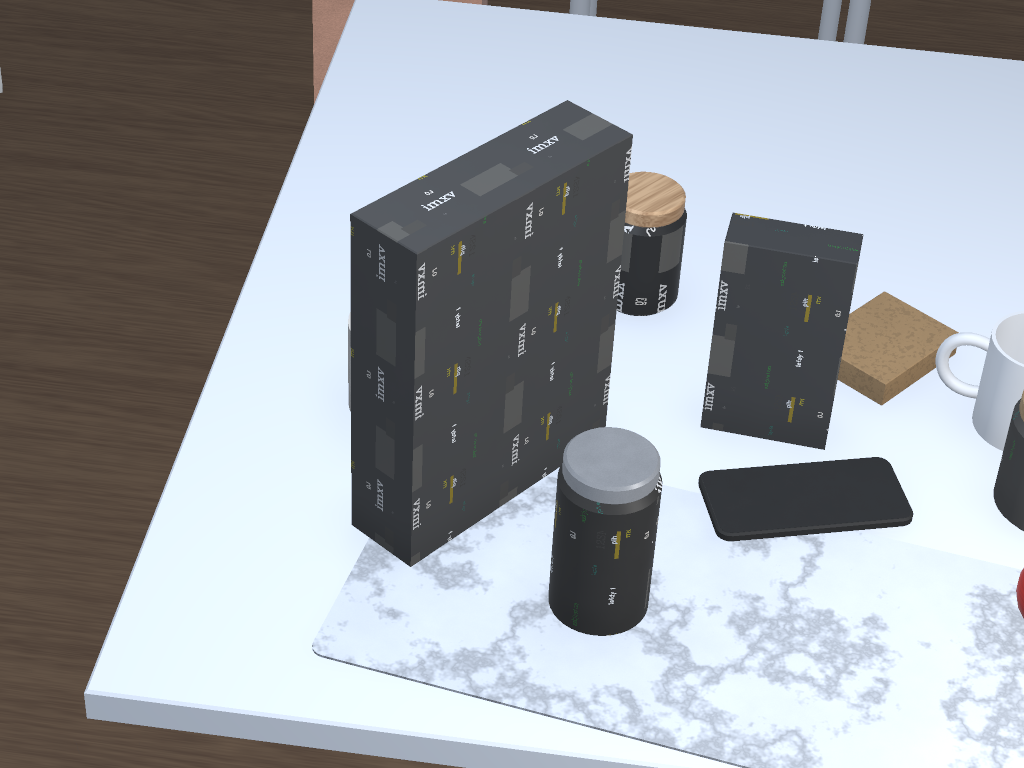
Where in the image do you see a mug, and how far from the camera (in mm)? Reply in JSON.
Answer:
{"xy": [994, 378], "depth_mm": 1602}

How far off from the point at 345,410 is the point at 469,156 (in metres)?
0.29

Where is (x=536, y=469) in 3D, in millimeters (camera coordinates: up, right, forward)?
(-62, 18, 1560)

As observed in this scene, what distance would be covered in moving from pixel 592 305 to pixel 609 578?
0.689 feet

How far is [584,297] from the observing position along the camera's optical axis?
1497mm

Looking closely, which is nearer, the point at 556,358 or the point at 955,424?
the point at 556,358

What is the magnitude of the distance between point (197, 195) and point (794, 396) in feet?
5.47

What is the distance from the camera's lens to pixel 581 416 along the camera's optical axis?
1.57m

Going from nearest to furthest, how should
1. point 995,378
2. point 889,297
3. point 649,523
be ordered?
point 649,523 → point 995,378 → point 889,297

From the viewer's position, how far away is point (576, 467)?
4.519ft

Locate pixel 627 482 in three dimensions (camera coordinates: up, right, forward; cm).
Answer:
(-6.3, 7.4, 136.8)

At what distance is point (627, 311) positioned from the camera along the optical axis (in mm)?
1729

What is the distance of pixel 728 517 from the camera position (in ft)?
5.04

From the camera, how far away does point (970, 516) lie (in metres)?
1.56

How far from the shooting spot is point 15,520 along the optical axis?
2.54 m

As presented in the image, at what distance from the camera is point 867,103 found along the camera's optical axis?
2.01m

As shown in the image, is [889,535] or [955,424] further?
[955,424]

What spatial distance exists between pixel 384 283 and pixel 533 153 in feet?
0.47
